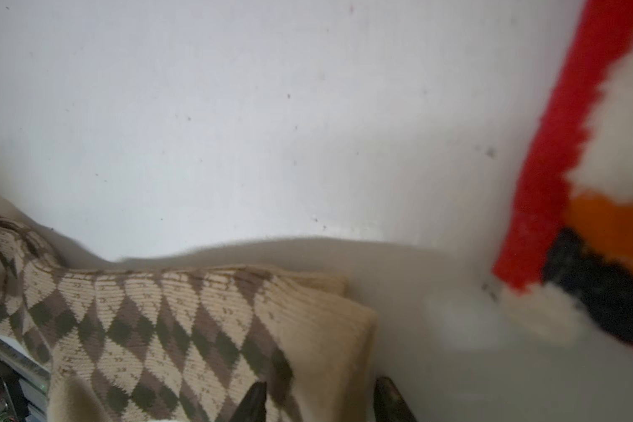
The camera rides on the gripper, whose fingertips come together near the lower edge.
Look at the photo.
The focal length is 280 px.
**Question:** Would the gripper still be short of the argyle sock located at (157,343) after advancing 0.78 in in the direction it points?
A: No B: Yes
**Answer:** B

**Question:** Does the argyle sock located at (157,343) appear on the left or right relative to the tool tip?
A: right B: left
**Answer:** B

